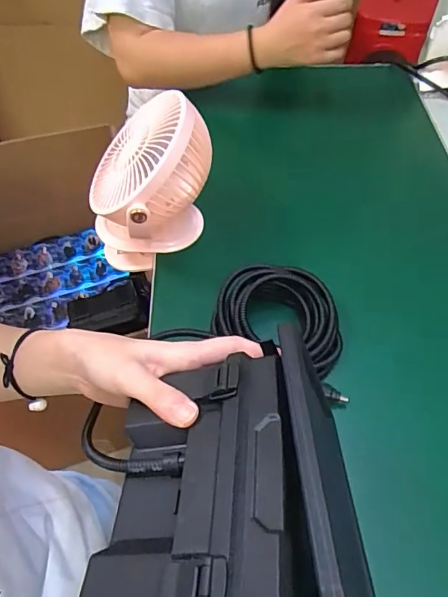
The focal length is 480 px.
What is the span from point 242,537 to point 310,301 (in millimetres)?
277

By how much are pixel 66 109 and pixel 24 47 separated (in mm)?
222

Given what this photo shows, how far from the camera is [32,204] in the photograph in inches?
50.71

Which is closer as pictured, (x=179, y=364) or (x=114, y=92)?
(x=179, y=364)

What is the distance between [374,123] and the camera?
0.746 meters

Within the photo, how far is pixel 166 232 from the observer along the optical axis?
0.563 m

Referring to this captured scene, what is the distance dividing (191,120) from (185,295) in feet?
0.737

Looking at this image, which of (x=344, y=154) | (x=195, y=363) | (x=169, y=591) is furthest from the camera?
(x=344, y=154)

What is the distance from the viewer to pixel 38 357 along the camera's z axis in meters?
0.378

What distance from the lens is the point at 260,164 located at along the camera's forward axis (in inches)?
29.76

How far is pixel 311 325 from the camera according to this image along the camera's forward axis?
1.552ft

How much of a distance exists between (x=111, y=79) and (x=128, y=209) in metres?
1.281

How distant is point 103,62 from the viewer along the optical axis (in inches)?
58.70

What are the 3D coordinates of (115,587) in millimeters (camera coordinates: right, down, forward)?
(-55, 145, 244)

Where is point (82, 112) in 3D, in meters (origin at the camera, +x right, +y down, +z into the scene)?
(-0.495, -0.651, 1.651)

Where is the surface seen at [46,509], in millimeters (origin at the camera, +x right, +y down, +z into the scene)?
(-177, 210, 480)

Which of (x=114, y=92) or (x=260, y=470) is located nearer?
(x=260, y=470)

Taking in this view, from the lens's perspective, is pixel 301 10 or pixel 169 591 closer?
pixel 169 591

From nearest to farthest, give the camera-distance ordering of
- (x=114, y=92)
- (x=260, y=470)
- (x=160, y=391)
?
(x=260, y=470), (x=160, y=391), (x=114, y=92)

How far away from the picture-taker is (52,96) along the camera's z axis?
1.616 metres

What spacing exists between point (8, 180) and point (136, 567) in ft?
3.993

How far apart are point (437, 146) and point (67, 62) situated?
4.156 feet

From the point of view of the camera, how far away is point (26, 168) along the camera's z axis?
122.7 cm
